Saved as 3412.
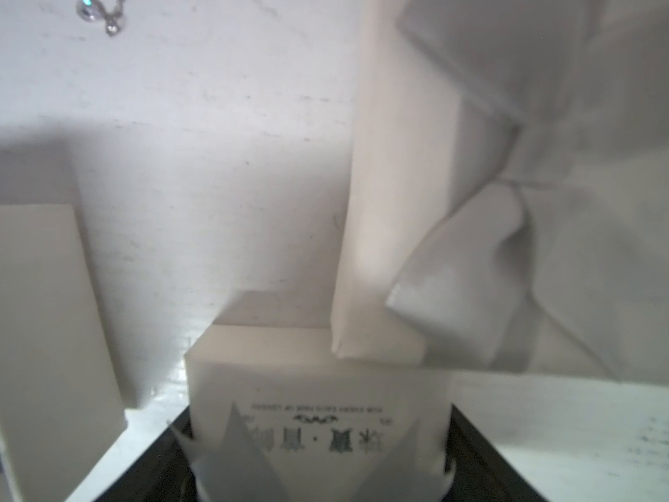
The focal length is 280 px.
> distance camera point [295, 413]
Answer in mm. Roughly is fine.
roughly 71 millimetres
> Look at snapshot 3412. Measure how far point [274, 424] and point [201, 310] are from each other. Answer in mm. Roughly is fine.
roughly 39 millimetres
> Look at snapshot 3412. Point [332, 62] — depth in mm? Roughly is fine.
roughly 78 millimetres
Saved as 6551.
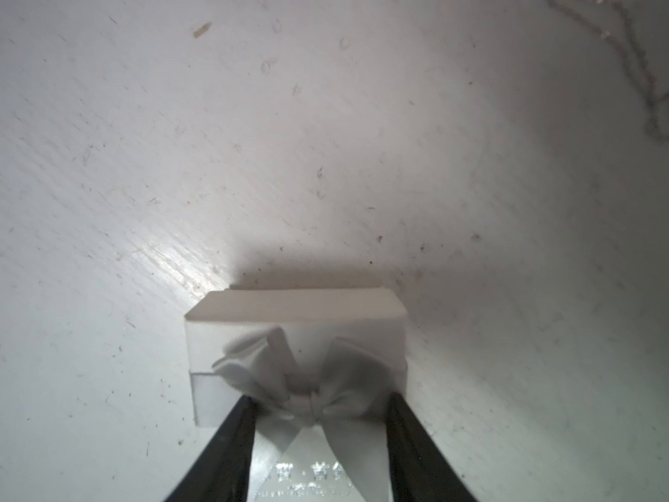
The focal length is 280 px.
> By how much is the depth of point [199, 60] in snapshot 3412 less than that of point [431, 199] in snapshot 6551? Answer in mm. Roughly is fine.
44 millimetres
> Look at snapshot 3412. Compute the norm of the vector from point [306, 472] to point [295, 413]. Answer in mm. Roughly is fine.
roughly 15 millimetres
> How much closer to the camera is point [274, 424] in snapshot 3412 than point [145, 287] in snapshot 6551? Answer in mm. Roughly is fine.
52 millimetres
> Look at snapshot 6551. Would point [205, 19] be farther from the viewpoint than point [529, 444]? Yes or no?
no
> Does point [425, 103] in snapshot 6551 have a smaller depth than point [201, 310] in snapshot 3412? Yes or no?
no
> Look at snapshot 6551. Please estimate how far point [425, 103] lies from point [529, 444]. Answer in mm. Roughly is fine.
roughly 154 millimetres
